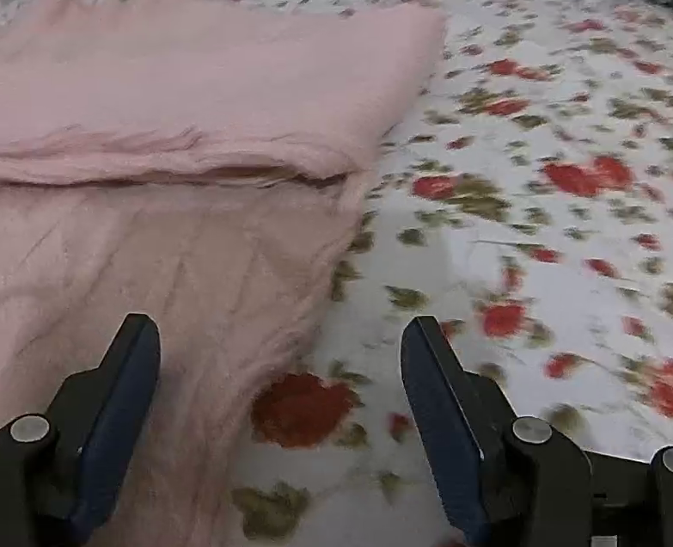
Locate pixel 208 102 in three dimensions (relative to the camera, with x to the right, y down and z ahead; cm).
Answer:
(-4.7, -6.3, 18.5)

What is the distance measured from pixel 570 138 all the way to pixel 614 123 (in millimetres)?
36

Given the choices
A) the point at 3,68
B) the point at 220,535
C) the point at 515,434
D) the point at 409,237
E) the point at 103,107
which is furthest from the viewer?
the point at 3,68

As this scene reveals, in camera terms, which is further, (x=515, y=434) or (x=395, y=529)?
(x=395, y=529)

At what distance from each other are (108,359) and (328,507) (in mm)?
56

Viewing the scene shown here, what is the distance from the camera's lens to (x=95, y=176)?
174mm

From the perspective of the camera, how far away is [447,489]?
0.280 ft

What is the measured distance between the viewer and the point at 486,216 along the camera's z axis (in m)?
0.17

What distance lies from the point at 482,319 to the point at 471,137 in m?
0.10

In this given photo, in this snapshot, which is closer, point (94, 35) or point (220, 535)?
point (220, 535)

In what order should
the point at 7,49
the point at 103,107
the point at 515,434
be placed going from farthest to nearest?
the point at 7,49
the point at 103,107
the point at 515,434

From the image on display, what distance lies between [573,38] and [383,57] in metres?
0.18

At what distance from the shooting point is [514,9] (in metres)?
0.33

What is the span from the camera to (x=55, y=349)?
0.418 ft

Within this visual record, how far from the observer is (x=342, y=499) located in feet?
0.36

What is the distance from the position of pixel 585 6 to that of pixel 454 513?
1.282ft

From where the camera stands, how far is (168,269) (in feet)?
0.50

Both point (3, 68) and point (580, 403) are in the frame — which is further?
point (3, 68)

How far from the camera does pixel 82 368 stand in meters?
0.12

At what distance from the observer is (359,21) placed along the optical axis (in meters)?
0.23

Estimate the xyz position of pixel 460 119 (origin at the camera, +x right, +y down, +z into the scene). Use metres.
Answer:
(0.055, -0.066, 0.222)

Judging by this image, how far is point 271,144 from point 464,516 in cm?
12.7

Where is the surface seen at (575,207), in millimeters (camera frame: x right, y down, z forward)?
(84, -20, 172)
